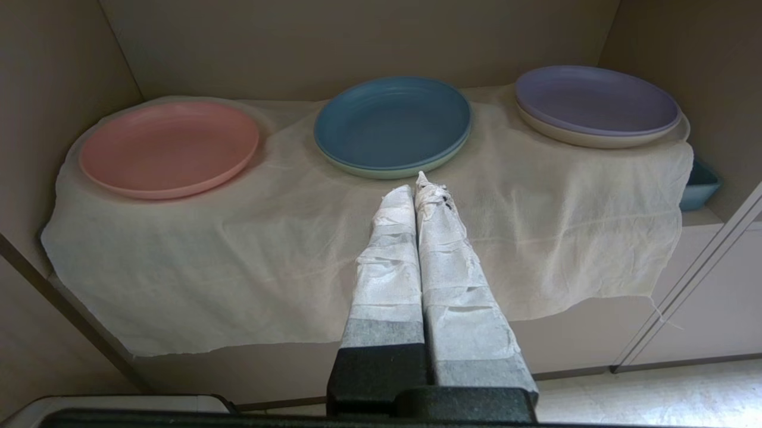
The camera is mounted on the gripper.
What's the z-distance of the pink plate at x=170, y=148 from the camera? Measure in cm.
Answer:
I'd estimate 48.8cm.
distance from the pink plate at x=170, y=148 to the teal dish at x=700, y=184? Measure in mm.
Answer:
Just about 657mm.
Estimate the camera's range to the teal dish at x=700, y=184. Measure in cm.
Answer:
The depth is 46.0cm.
